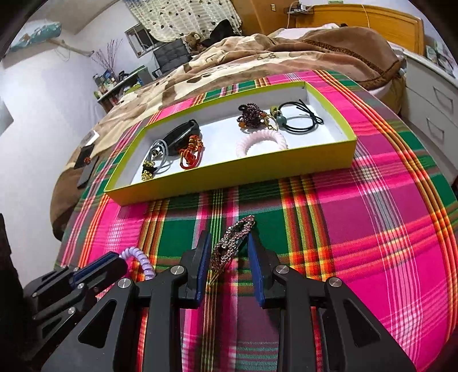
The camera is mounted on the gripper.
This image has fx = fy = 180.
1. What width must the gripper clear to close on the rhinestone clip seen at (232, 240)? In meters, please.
Approx. 0.017 meters.
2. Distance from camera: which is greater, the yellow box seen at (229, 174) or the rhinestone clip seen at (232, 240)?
The yellow box.
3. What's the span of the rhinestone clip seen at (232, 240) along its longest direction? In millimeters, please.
Approx. 52 millimeters.
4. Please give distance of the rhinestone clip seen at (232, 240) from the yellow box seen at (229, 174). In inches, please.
Approx. 2.3 inches.
